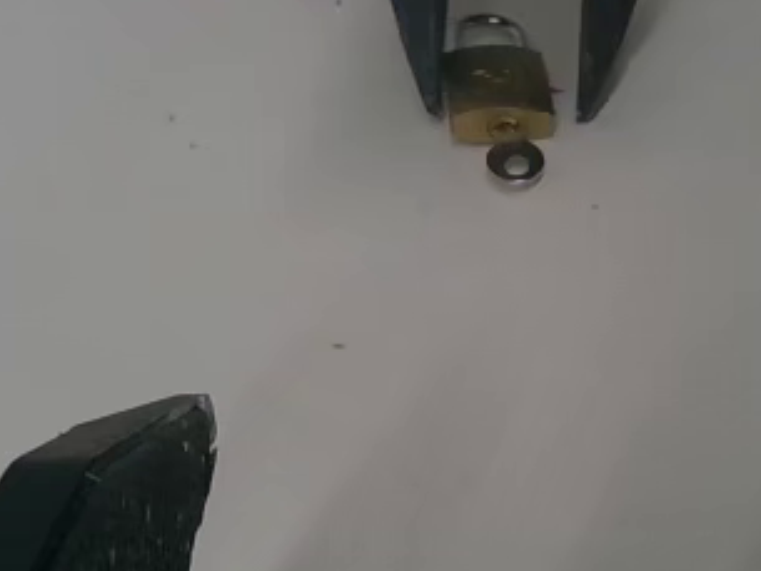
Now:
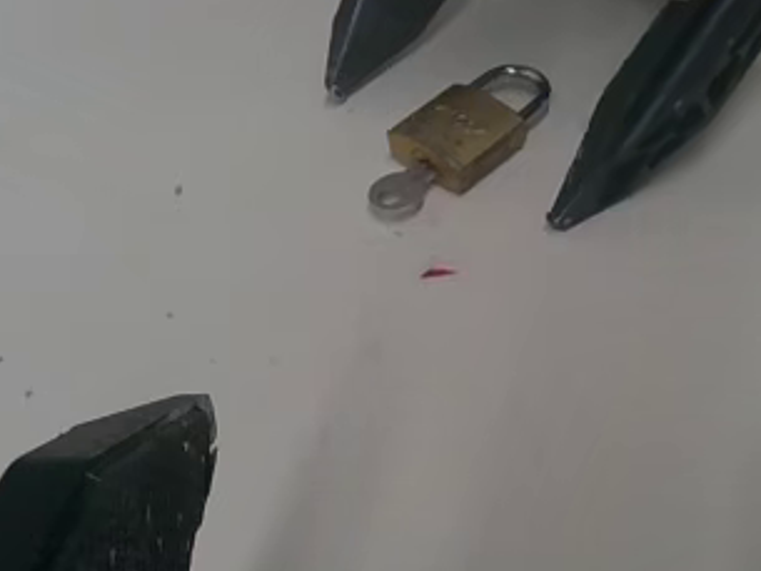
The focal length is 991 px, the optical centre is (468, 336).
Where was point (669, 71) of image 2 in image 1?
moved
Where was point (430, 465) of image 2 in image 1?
[518, 255]
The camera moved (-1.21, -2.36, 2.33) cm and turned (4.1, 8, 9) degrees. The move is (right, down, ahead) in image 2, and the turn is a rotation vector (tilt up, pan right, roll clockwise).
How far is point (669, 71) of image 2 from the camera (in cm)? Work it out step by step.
In image 1: it moved, so can't triangulate
Depth ≈ 19.9 cm
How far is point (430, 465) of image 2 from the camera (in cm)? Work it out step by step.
In image 1: (518, 255)
Lens distortion: small
Without the rotation = (518, 255) rotated by (-4.1, -8, -9) degrees = (372, 330)
Parallax in y = 330 - 465 = -135 px
Pixels from centre = 330 - 336 = -6 px
Depth = (focal length * move down - pixels from centre * move ahead) / parallax = (991 * (-2.36) - (-6) * 2.33) / (-135) = (-2338.76 - (-13.98)) / (-135) = -2324.78 / (-135) = 17.2 cm
